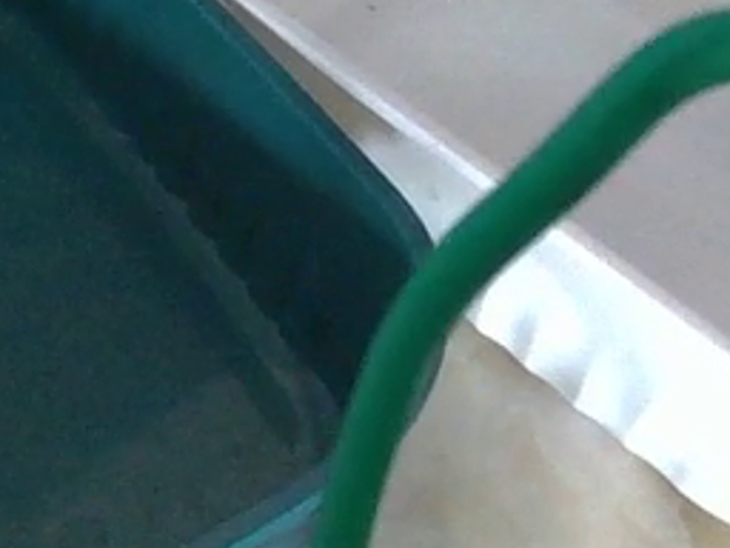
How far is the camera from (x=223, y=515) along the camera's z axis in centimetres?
25.2

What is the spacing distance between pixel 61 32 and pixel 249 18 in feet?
0.229

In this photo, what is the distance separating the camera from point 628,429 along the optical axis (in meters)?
0.270

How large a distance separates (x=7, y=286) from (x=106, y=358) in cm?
3.5

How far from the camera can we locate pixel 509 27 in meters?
0.375

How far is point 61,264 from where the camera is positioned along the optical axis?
0.957ft

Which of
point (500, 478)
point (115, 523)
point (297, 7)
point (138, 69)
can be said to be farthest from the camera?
point (297, 7)

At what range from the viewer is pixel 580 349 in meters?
0.266

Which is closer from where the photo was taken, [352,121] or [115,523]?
[115,523]

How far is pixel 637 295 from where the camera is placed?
231 millimetres

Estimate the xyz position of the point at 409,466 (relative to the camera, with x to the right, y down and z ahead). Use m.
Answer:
(0.010, 0.047, 0.271)

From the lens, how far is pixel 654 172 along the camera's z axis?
1.121 feet

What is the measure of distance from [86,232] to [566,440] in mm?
136

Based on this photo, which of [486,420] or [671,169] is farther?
[671,169]

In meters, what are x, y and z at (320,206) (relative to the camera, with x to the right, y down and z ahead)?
(-0.010, -0.015, 0.253)

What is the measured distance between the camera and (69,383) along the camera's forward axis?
0.269 meters

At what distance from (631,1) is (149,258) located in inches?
7.52
